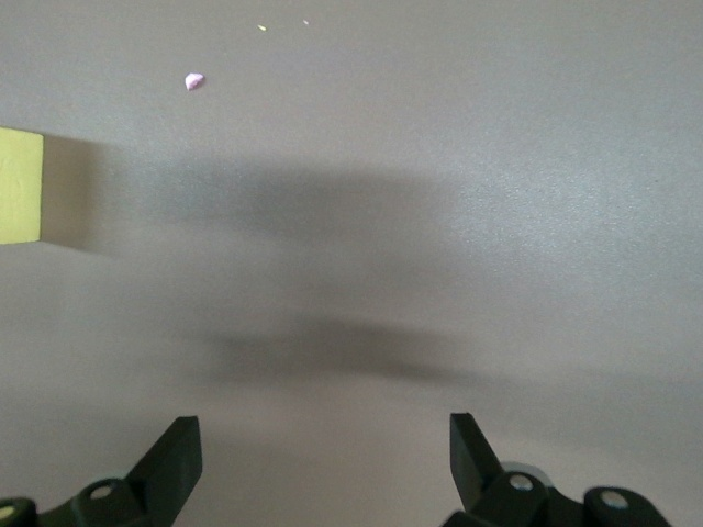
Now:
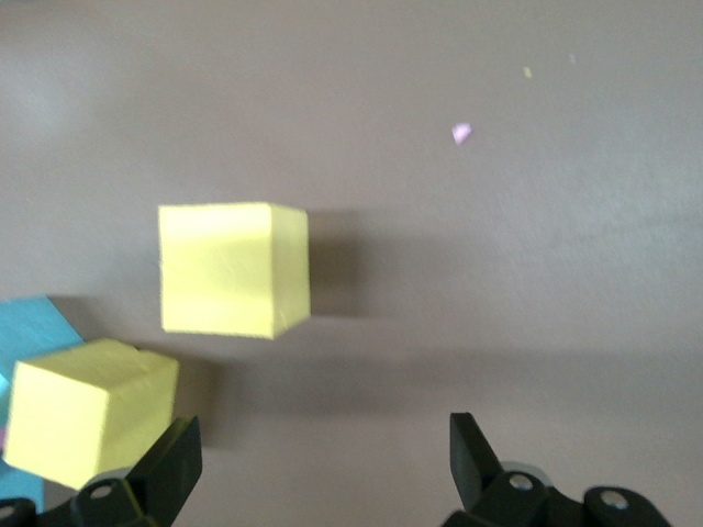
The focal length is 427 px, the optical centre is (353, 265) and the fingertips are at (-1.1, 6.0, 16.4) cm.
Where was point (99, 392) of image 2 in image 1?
out of view
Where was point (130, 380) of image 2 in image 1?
out of view
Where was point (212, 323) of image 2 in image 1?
out of view
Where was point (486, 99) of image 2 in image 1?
[220, 49]
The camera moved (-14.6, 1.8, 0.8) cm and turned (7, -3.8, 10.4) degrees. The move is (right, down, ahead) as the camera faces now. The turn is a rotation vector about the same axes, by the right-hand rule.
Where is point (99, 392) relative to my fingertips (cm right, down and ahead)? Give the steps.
In image 1: out of view, so can't triangulate
Depth: about 22.6 cm
Right of the camera: about -13.7 cm
Down from the camera: about 6.8 cm
Offset = (right, down, depth) - fingertips = (-13.7, 6.8, 22.6) - (-1.1, 6.0, 16.4) = (-12.6, 0.8, 6.2) cm
Between the fingers? no
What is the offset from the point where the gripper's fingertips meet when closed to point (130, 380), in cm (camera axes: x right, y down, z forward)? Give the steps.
In image 1: out of view, so can't triangulate
Depth: about 24.5 cm
Right of the camera: about -13.0 cm
Down from the camera: about 6.7 cm
Offset = (right, down, depth) - fingertips = (-13.0, 6.7, 24.5) - (-1.1, 6.0, 16.4) = (-11.9, 0.7, 8.1) cm
Between the fingers? no
